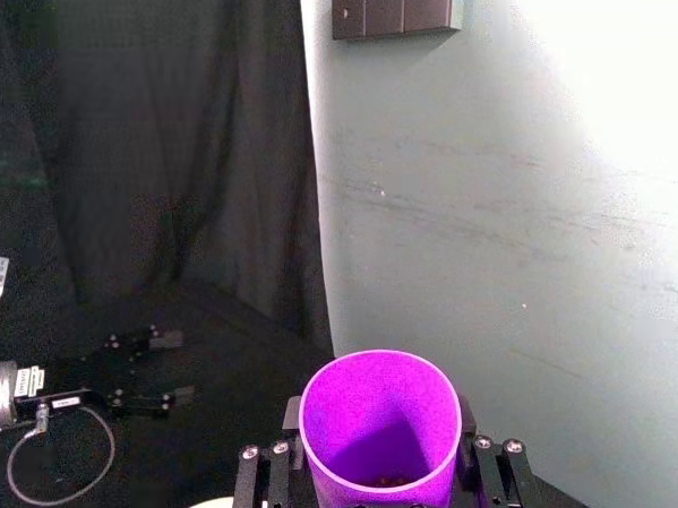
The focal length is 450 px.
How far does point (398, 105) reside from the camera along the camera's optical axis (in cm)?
82.6

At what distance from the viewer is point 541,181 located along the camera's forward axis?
2.200 ft

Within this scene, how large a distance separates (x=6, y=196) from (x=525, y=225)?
2.744 ft

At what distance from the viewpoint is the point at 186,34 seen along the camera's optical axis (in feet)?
2.624

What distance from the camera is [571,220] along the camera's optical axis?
2.143 feet

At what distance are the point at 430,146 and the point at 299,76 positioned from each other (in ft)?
1.002

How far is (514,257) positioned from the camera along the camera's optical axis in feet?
2.402

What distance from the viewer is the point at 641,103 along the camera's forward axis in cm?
55.8

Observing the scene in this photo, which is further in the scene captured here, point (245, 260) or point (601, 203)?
point (245, 260)

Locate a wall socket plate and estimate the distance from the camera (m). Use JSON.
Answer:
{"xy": [395, 7], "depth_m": 0.743}

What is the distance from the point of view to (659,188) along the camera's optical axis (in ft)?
1.854

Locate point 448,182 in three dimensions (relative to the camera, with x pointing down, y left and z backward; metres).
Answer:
(-0.127, -0.195, -0.787)

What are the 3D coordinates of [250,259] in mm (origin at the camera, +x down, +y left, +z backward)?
(13, 199, -1009)

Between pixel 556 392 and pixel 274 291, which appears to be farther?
pixel 274 291

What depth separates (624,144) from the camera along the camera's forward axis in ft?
1.906

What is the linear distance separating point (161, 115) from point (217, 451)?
60.6 centimetres

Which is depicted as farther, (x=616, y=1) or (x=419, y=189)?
(x=419, y=189)

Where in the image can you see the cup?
(378,427)

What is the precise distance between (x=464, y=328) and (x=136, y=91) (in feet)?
2.420
